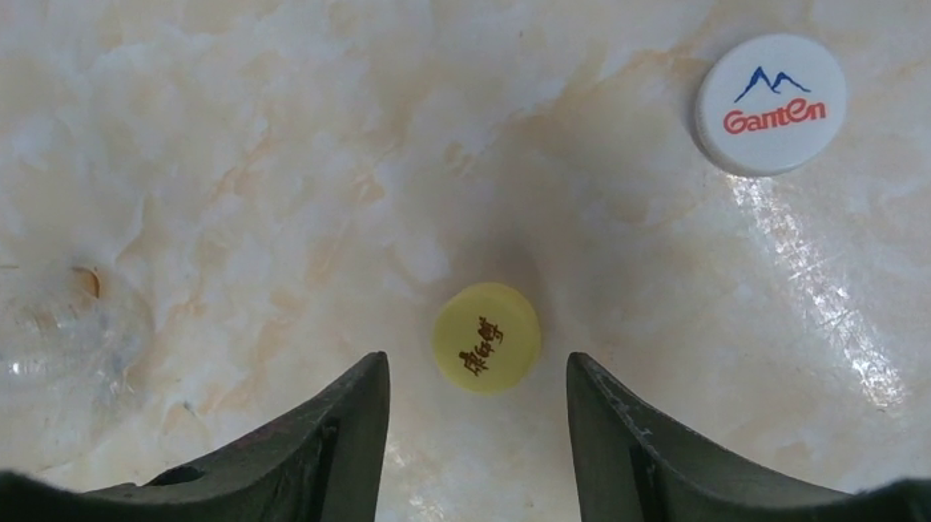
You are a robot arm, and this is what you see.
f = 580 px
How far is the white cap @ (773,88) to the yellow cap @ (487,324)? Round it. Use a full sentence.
The vector from the white cap @ (773,88) to the yellow cap @ (487,324) has a length of 9 cm.
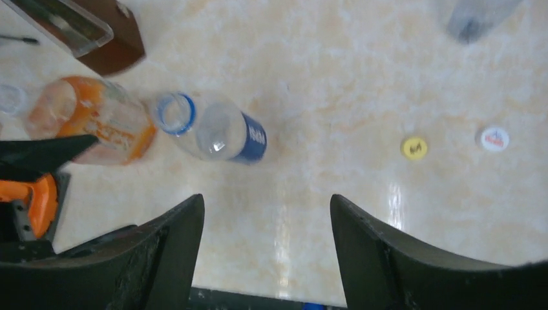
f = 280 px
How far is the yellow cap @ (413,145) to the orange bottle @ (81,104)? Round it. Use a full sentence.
The vector from the yellow cap @ (413,145) to the orange bottle @ (81,104) has a length of 41 cm.
